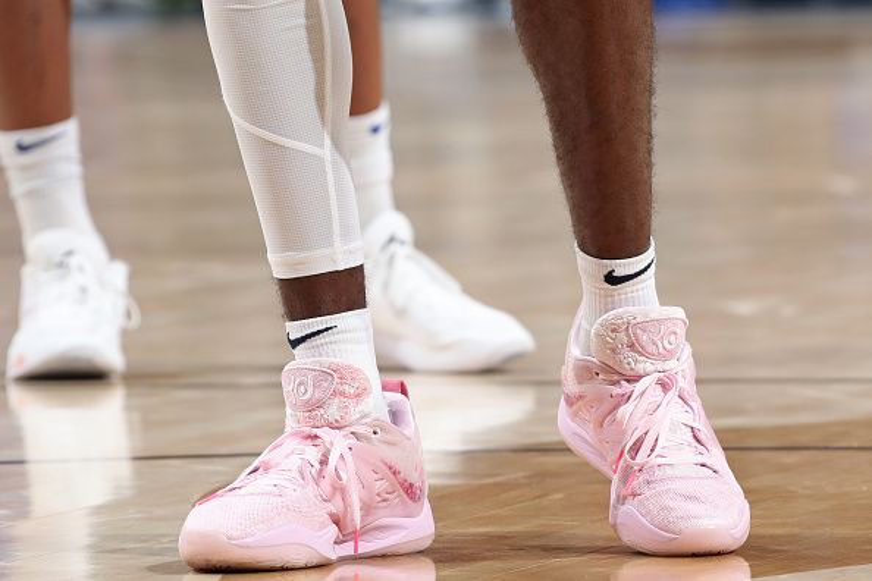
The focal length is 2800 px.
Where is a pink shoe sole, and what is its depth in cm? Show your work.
Position in the image: (303, 546)
Endpoints: (182, 558), (432, 534)
Size in pixels = sqrt((432 - 182)^2 + (558 - 534)^2) = 251 px
Physical size: about 20.0 cm
Depth = focal length * physical size / size in pixels = 2800 * 20.0 / 251 = 223.1 cm
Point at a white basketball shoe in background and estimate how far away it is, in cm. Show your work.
Position in the image: (430, 308)
Endpoints: (364, 247), (492, 367)
Size in pixels = sqrt((492 - 364)^2 + (367 - 247)^2) = 175 px
Physical size: about 19.6 cm
Depth = focal length * physical size / size in pixels = 2800 * 19.6 / 175 = 313.6 cm
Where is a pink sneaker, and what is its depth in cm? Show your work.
Position in the image: (320, 483)
Endpoints: (194, 568), (414, 421)
Size in pixels = sqrt((414 - 194)^2 + (568 - 421)^2) = 265 px
Physical size: about 21.6 cm
Depth = focal length * physical size / size in pixels = 2800 * 21.6 / 265 = 228.2 cm
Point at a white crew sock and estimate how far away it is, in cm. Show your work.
Position in the image: (372, 162)
Endpoints: (364, 229), (370, 112)
Size in pixels = sqrt((370 - 364)^2 + (229 - 112)^2) = 117 px
Physical size: about 13.1 cm
Depth = focal length * physical size / size in pixels = 2800 * 13.1 / 117 = 313.5 cm
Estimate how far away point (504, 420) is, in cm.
279.0
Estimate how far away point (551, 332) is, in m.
3.303
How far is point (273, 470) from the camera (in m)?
2.292
